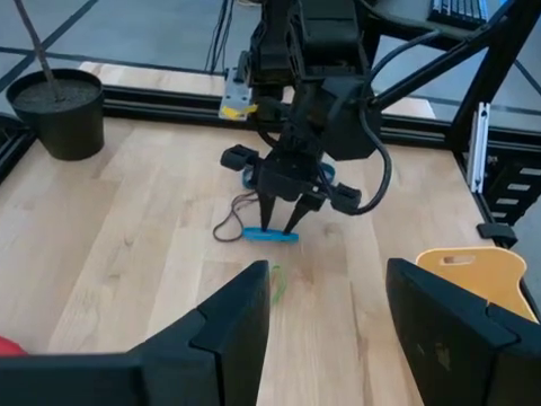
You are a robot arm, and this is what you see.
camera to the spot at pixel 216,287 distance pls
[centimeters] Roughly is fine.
45 cm
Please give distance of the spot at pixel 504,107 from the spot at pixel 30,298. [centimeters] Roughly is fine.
286 cm
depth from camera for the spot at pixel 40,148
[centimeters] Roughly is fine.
59 cm
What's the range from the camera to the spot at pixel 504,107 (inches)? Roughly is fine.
96 in
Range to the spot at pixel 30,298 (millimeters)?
419 mm
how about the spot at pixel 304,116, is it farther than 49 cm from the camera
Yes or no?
No
